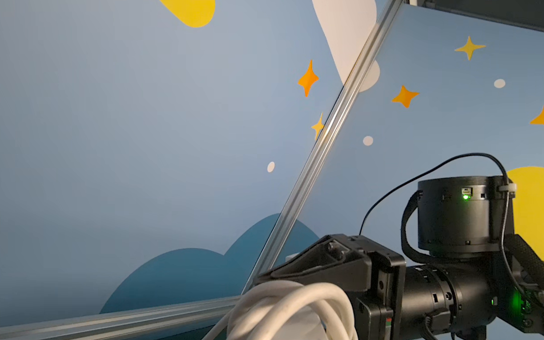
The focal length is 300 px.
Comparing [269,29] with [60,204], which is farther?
[269,29]

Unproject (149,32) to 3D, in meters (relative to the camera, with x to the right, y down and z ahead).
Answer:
(-0.137, -0.142, 0.378)

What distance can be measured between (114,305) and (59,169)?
0.786ft

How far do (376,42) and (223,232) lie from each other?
57.8 cm

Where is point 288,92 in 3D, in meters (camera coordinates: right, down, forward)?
(0.036, -0.137, 0.619)

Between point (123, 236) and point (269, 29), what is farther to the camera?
point (269, 29)

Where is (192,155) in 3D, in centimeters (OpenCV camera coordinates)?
(-12.4, -1.7, 49.2)

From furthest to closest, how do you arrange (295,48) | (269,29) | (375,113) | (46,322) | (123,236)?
(375,113), (295,48), (269,29), (123,236), (46,322)

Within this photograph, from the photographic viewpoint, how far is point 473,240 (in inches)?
8.20

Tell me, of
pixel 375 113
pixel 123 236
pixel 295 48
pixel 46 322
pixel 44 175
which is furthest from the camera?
pixel 375 113

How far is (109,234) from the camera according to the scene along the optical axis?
0.43 metres

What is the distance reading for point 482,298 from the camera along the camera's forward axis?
0.629 feet

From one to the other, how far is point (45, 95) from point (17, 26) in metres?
0.06

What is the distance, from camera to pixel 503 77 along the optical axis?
657mm

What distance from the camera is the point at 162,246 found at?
1.673 feet

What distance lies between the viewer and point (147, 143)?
0.42 metres

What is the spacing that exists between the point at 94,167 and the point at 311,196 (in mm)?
516

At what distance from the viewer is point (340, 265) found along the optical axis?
174mm

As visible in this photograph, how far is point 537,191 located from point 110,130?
76.3 cm

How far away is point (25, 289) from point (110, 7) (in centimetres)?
31.6

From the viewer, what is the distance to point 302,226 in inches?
30.42

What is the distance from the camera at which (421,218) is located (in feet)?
0.81

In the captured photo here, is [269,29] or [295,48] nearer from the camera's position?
[269,29]
